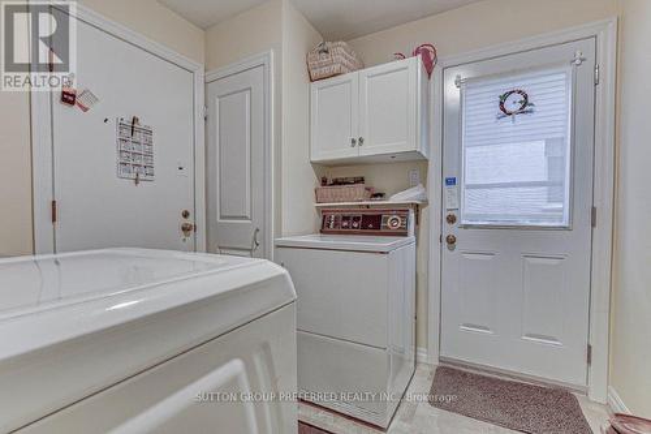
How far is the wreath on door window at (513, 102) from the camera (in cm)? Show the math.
Endpoints: (498, 105), (535, 105)
Real span ≈ 23.9 cm
Span in the image = 535 - 498 = 37 px
Focal length ≈ 310 px
Distance from the camera = focal length · real span / span in the image = 310 · 23.9 / 37 = 200.2 cm
